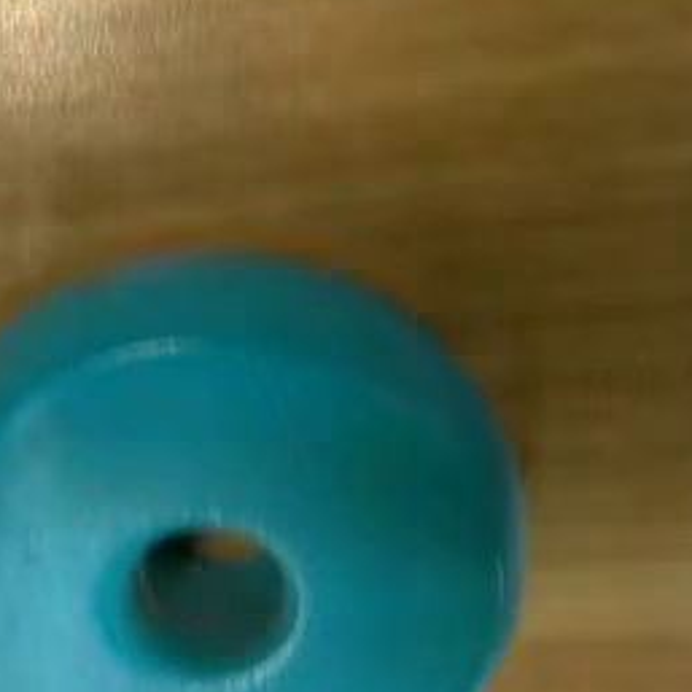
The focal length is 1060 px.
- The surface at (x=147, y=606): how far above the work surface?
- 1.6 centimetres
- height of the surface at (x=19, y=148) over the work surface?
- 0.0 centimetres
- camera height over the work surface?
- 10.4 centimetres
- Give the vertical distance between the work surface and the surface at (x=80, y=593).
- 2.0 centimetres
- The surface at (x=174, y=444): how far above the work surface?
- 1.9 centimetres
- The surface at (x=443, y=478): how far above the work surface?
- 1.9 centimetres
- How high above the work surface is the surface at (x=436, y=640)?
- 2.0 centimetres
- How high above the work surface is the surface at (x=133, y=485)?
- 2.0 centimetres
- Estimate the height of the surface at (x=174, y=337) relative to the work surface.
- 1.7 centimetres
